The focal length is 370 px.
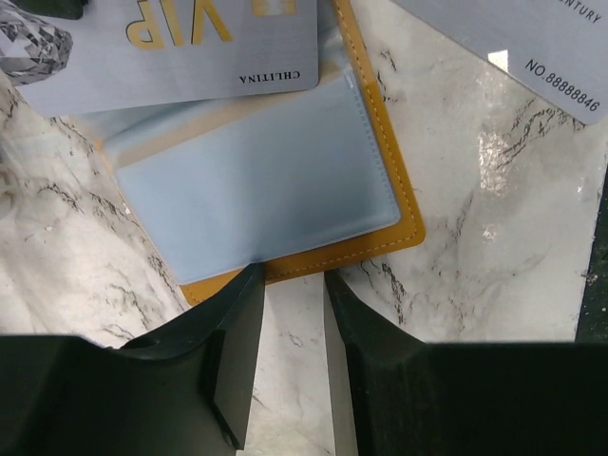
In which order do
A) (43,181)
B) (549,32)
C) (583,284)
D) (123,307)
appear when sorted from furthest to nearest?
(123,307)
(43,181)
(583,284)
(549,32)

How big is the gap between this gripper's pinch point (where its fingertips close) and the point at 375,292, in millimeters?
35

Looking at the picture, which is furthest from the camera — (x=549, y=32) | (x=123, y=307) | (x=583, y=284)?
(x=123, y=307)

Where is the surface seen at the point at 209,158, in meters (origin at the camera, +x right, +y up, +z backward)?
(-0.034, 0.026, -0.129)

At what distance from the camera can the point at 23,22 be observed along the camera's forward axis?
3.57 inches

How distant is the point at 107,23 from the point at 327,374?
0.161 m

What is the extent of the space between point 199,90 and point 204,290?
0.087 metres

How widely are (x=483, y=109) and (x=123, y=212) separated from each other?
142 mm

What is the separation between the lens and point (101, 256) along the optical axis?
17.1 cm

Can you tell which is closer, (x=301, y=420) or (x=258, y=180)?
(x=258, y=180)

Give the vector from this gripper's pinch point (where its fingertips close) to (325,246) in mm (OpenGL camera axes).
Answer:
(14, 13, 6)

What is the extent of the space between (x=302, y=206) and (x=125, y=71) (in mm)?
68

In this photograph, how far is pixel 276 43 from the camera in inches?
4.09

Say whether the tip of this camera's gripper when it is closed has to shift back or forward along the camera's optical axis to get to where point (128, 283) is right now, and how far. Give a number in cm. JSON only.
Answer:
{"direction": "forward", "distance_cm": 2.6}

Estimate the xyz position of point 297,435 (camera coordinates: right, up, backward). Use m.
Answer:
(-0.005, -0.113, -0.205)

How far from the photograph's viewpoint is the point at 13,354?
1.27 inches

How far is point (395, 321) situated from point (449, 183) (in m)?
0.063

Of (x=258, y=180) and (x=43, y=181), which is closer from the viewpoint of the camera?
(x=258, y=180)

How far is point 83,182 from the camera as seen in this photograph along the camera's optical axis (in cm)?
15.4

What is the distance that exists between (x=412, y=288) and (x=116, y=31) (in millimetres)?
129

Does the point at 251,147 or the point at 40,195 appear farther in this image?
the point at 40,195

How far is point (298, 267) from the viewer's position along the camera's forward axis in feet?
0.495

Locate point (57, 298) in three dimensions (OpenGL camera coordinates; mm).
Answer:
(-128, -34, -190)

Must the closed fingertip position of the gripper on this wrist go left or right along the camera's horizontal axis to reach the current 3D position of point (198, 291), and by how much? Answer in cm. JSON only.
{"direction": "left", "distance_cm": 4.2}

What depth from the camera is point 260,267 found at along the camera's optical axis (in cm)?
14.3

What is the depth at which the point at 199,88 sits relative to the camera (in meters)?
0.110

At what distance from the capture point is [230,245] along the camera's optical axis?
144mm
